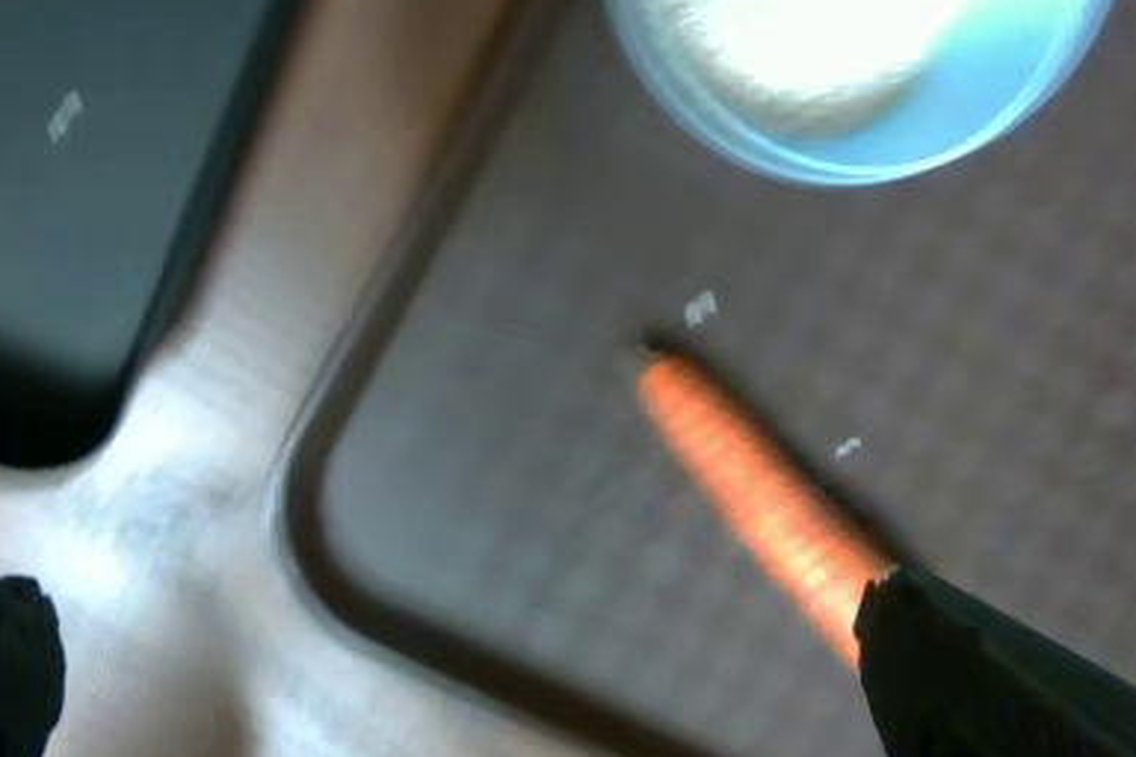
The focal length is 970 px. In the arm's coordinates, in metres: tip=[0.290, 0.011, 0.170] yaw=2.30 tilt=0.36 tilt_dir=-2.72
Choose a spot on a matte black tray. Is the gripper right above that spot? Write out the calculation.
Matte black tray: at (1060, 332)
Spot straight below the gripper: (382, 332)
Offset right in the picture ≈ 0.205 m
Offset up in the picture ≈ -0.002 m
Picture right, in the arm's axes = (cos(yaw), sin(yaw)) = (cos(2.30), sin(2.30)) = (-0.666, 0.746)
Picture up, in the arm's axes = (-sin(yaw), cos(yaw)) = (-0.746, -0.666)
Move = offset right * picture right + offset up * picture up = 0.205 * (-0.666, 0.746) + (-0.002) * (-0.746, -0.666) = (-0.135, 0.154) m
New position = tip + move = (0.290, 0.011) + (-0.135, 0.154) = (0.155, 0.165) m
Length of the move = sqrt((-0.135)^2 + 0.154^2) = 0.205 m
Lined up (within 0.02 m)? 0.205 >= 0.02, so no
